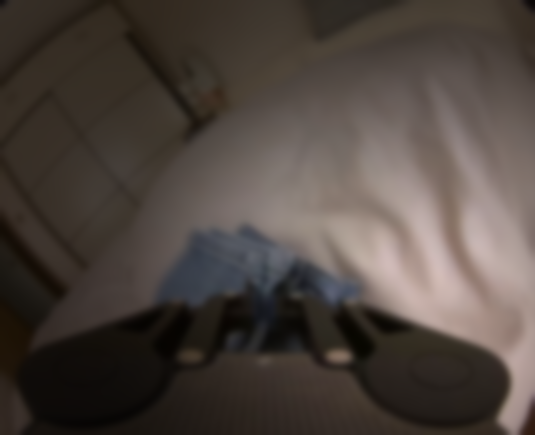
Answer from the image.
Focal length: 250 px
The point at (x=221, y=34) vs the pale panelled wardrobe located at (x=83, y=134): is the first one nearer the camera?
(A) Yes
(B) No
(A) Yes
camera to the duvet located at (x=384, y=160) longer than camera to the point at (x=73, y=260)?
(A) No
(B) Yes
(A) No
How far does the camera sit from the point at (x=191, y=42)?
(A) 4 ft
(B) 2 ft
(A) 4 ft
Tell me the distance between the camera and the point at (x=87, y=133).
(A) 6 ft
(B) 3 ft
(A) 6 ft
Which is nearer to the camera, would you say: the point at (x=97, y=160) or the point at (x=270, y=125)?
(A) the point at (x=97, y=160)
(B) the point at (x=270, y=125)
(B) the point at (x=270, y=125)
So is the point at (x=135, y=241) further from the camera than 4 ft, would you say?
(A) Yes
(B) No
(B) No
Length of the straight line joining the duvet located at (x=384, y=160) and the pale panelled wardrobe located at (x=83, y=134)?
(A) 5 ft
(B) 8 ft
(B) 8 ft
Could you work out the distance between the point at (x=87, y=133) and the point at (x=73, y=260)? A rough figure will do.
4 ft
